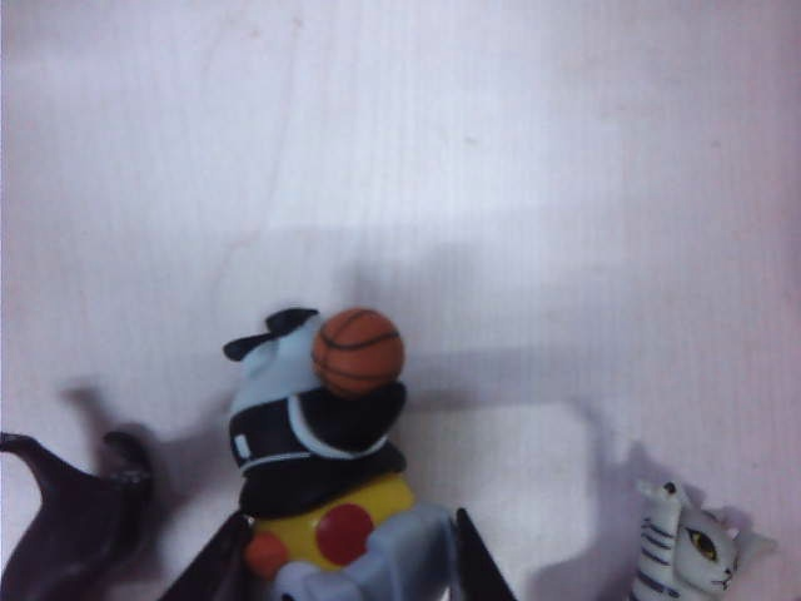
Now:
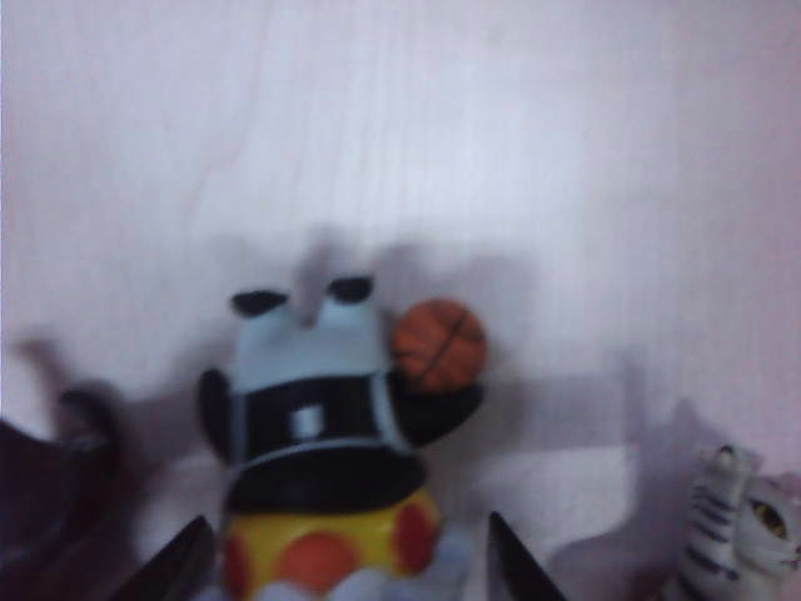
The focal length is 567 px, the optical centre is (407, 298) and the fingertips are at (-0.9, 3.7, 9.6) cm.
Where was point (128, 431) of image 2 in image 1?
[162, 468]
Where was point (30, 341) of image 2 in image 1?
[77, 389]
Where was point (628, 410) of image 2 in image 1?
[588, 450]
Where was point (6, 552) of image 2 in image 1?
[64, 568]
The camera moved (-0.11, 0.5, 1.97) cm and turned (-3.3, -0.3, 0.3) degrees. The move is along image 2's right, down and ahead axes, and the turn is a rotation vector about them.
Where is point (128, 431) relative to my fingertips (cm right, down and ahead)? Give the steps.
Same point in image 1: (162, 468)
Lens distortion: small
With the camera's turn undone = (162, 468) rotated by (3.3, 0.3, -0.3) degrees = (170, 434)
Parallax in x = 170 - 128 = 42 px
Pixels from centre = 170 - 407 = -237 px
Depth = (focal length * move right - pixels from centre * move ahead) / parallax = (567 * (-0.11) - (-237) * 1.97) / 42 = (-62.37 - (-466.89)) / 42 = 404.52 / 42 = 9.6 cm
Right of the camera = (x - centre x) * depth / focal length = (128 - 407) * 9.6 / 567 = -4.7 cm
Down from the camera = (y - centre y) * depth / focal length = (431 - 298) * 9.6 / 567 = 2.3 cm
Offset = (right, down, depth) - fingertips = (-4.7, 2.3, 9.6) - (-0.9, 3.7, 9.6) = (-3.8, -1.4, 0.0) cm
Between the fingers? maybe
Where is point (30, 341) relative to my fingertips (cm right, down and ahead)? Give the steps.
Same point in image 1: (77, 389)
Lens distortion: small
With the camera's turn undone = (77, 389) rotated by (3.3, 0.3, -0.3) degrees = (84, 357)
Parallax in x = 84 - 30 = 54 px
Pixels from centre = 84 - 407 = -323 px
Depth = (focal length * move right - pixels from centre * move ahead) / parallax = (567 * (-0.11) - (-323) * 1.97) / 54 = (-62.37 - (-636.31)) / 54 = 573.94 / 54 = 10.6 cm
Right of the camera = (x - centre x) * depth / focal length = (30 - 407) * 10.6 / 567 = -7.0 cm
Down from the camera = (y - centre y) * depth / focal length = (341 - 298) * 10.6 / 567 = 0.8 cm
Offset = (right, down, depth) - fingertips = (-7.0, 0.8, 10.6) - (-0.9, 3.7, 9.6) = (-6.1, -2.9, 1.0) cm
Between the fingers? no
